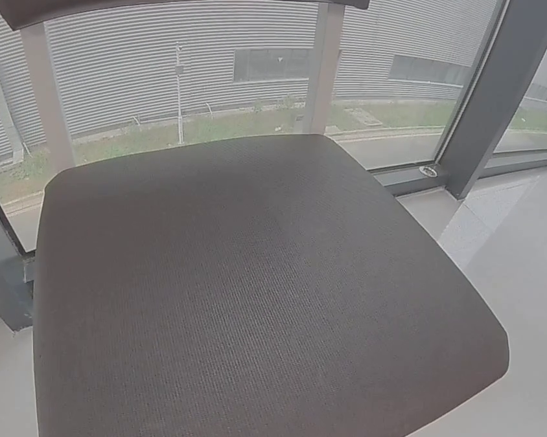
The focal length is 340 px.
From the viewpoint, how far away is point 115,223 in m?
0.286

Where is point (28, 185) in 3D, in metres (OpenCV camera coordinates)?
(-0.491, -0.091, 0.589)

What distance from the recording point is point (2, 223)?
1.917 ft

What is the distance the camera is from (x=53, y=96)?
31.8cm

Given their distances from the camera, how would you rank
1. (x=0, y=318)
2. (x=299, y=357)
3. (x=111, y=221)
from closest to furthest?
(x=299, y=357) → (x=111, y=221) → (x=0, y=318)

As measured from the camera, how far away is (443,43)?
0.916 metres

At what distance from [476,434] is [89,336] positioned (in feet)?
2.613

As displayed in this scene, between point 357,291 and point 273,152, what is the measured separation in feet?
0.694

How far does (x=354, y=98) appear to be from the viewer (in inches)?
35.84

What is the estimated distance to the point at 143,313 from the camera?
0.724ft

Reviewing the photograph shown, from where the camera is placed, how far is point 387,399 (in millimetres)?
197

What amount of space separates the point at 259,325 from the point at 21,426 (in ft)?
1.938

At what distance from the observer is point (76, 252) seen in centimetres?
25.4

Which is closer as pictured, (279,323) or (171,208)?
(279,323)

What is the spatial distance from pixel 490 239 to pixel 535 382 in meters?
0.552

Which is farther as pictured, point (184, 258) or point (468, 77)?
point (468, 77)

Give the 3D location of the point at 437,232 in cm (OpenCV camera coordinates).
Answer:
(55.2, 3.0, 109.3)

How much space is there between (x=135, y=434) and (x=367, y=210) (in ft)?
0.957

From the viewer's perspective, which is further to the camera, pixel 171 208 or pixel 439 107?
pixel 439 107

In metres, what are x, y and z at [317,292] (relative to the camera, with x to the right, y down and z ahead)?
(0.034, 0.056, 0.255)

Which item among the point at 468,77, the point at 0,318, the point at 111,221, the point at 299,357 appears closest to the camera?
the point at 299,357

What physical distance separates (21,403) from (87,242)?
50.7 cm

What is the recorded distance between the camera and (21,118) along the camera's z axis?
50.9cm
